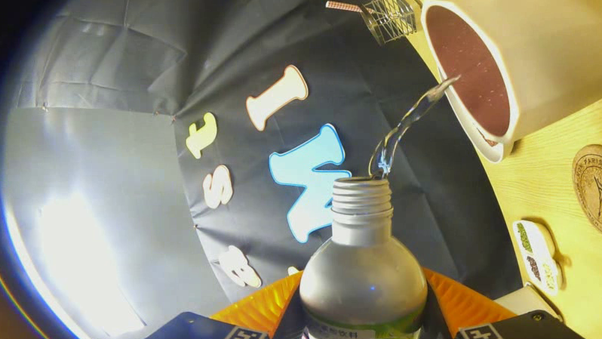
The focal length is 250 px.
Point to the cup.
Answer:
(539, 69)

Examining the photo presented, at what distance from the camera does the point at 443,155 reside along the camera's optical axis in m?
0.526

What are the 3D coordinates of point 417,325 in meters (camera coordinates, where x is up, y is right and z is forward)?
(-0.089, 0.051, 0.088)

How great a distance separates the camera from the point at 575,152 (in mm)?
95

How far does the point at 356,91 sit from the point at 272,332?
0.702 meters

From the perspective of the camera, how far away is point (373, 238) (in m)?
0.099

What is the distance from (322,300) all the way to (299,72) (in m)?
0.837

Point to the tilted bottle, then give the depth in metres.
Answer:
[363,303], 0.085 metres

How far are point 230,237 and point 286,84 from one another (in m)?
0.730

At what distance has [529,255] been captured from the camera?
0.728 ft

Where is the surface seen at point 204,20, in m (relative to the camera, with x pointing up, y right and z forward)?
(0.635, -0.423, 0.727)

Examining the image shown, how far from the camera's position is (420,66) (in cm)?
56.2

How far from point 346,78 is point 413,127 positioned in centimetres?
27.2

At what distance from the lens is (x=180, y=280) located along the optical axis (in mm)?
1249

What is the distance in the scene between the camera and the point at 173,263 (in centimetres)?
126.9

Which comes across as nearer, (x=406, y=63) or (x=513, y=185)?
(x=513, y=185)

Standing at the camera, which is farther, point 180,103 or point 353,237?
point 180,103

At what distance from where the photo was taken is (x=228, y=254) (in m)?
1.018

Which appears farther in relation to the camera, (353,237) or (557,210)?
(557,210)
